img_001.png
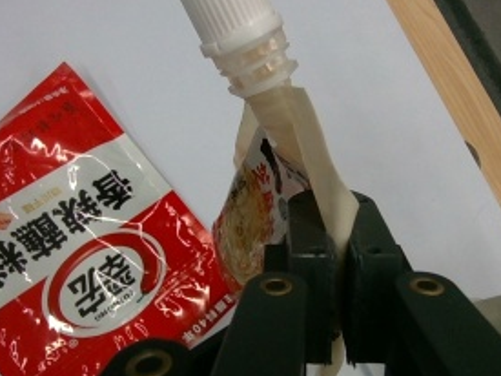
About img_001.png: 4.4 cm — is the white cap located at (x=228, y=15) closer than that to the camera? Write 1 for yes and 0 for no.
0
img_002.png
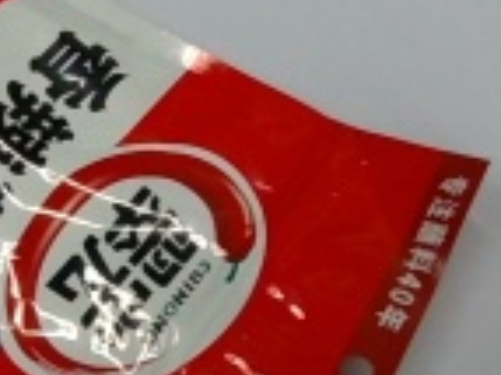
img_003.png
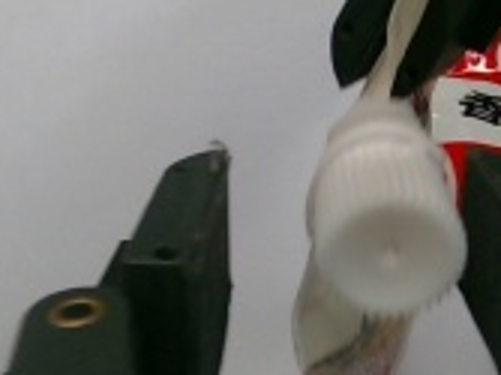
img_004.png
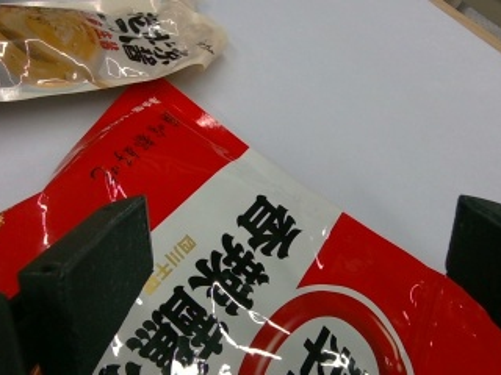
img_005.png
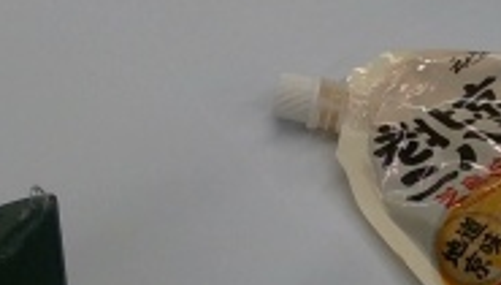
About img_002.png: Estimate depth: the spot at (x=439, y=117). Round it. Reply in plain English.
Measured from the camera, the spot at (x=439, y=117) is 26 cm away.
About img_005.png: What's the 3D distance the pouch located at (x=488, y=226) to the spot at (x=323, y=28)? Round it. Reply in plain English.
The spot at (x=323, y=28) lies at a distance from the pouch located at (x=488, y=226) of about 13 cm.
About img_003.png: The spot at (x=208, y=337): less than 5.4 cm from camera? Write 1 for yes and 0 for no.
0
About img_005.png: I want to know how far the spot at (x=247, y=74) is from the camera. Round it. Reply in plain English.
Relative to the camera, the spot at (x=247, y=74) sits at a depth of 25 cm.
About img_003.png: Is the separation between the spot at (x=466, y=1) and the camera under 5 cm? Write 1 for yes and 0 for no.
0
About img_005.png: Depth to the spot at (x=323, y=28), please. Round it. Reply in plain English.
The distance between the lens and the spot at (x=323, y=28) is 28 cm.
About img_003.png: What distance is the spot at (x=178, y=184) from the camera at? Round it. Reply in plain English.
The estimated depth of the spot at (x=178, y=184) from the camera is 10 cm.
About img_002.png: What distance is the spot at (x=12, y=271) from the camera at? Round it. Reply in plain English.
The depth of the spot at (x=12, y=271) is 20 cm.
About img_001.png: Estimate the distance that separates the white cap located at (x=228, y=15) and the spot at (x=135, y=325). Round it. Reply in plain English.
The distance from the white cap located at (x=228, y=15) to the spot at (x=135, y=325) is 25 cm.
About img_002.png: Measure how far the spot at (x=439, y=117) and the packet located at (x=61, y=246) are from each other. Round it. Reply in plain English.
The segment joining the spot at (x=439, y=117) and the packet located at (x=61, y=246) has a length of 13 cm.
